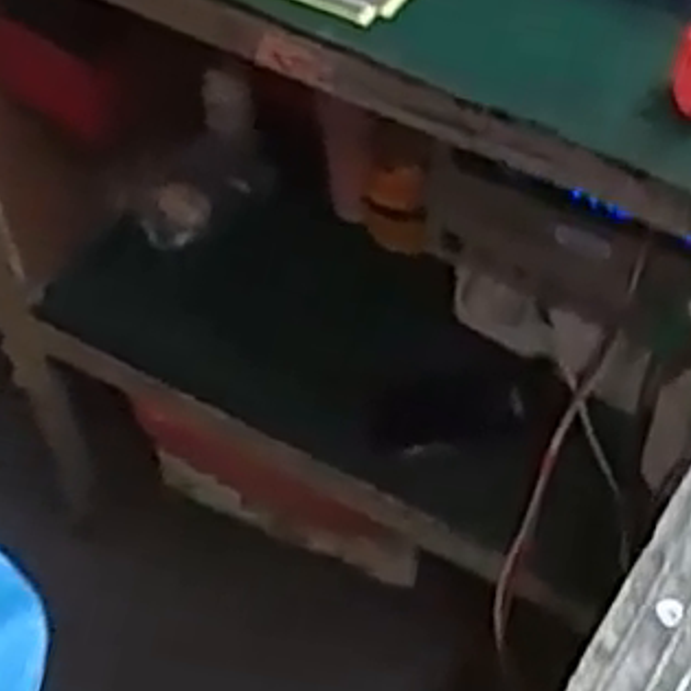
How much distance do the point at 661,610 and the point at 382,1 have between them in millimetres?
394

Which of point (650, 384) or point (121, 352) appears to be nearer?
point (650, 384)

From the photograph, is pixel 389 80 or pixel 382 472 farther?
pixel 382 472

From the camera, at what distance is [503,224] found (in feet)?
3.682

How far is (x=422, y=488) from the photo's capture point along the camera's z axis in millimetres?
1097

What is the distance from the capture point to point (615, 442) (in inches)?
42.55

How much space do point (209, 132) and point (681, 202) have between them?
69.1 centimetres

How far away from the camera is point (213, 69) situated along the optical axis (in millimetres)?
1280

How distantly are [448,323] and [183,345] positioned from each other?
240mm

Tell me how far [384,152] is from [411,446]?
246mm

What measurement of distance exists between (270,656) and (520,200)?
796 mm

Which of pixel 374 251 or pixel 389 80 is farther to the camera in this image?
pixel 374 251

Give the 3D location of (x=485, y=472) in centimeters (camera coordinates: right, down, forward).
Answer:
(10.9, 9.8, 108.3)

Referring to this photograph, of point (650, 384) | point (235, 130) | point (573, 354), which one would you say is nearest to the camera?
point (650, 384)

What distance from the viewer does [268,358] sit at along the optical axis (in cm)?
124.7

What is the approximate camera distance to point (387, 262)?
123.4cm

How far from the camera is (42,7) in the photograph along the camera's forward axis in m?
1.250

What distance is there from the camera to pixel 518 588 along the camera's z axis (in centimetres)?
104.5

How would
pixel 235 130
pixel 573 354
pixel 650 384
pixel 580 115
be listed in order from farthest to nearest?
1. pixel 235 130
2. pixel 573 354
3. pixel 650 384
4. pixel 580 115

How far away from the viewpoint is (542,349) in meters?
1.173

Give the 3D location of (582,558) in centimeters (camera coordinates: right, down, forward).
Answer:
(17.1, 15.2, 100.7)

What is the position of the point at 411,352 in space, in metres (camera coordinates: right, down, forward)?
(0.058, 0.005, 1.210)

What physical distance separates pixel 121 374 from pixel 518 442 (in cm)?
36.0
